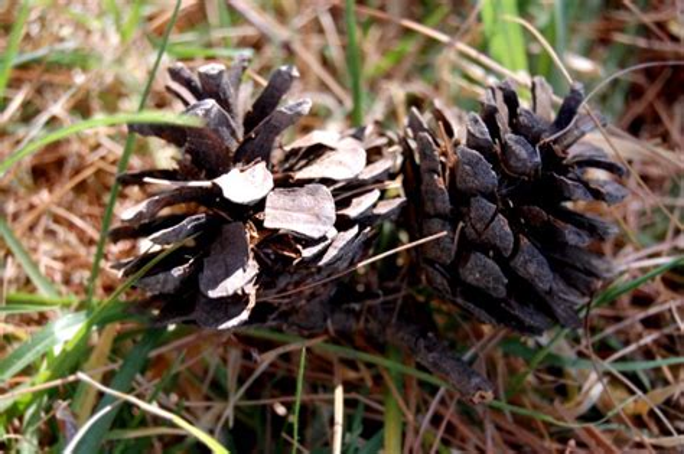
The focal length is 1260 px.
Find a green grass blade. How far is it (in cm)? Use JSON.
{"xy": [38, 299], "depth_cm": 25.7}
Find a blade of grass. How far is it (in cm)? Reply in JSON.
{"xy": [426, 378], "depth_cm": 24.7}
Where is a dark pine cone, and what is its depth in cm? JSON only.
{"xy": [251, 203], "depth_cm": 22.6}
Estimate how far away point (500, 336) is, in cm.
25.8
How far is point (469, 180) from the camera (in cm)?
22.8
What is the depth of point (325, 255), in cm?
22.3
